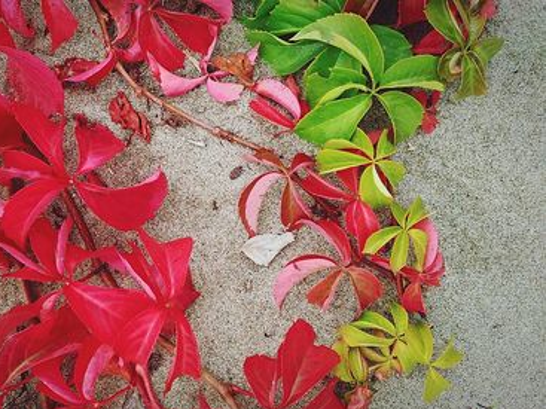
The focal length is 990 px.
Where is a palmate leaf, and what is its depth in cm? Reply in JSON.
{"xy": [351, 85], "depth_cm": 68.3}
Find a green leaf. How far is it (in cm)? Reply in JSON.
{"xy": [348, 39], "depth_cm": 67.8}
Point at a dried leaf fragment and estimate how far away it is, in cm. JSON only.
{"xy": [265, 247], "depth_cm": 74.6}
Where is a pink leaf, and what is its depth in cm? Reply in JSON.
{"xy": [125, 201], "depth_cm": 67.7}
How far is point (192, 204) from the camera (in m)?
0.750
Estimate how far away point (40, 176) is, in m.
0.668
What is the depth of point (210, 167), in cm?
75.0
